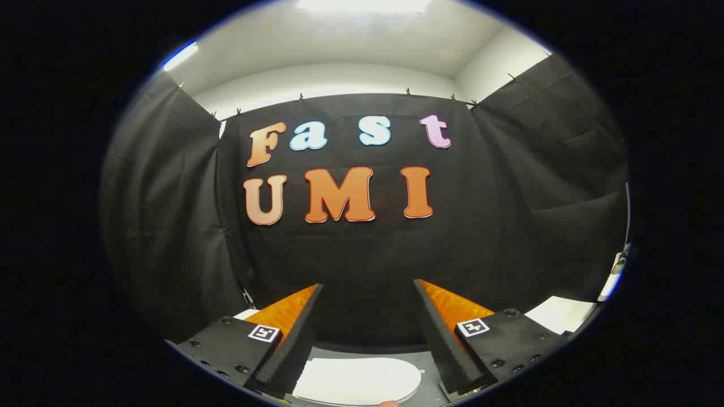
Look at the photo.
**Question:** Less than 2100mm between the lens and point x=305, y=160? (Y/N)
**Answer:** Y

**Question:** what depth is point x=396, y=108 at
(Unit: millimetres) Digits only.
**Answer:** 1177

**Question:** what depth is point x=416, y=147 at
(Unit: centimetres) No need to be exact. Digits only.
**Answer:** 109

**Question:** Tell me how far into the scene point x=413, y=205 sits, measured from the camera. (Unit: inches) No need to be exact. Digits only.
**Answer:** 40

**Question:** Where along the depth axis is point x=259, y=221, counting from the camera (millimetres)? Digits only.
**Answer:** 1011

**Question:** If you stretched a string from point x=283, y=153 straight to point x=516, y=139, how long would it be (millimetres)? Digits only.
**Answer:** 1619

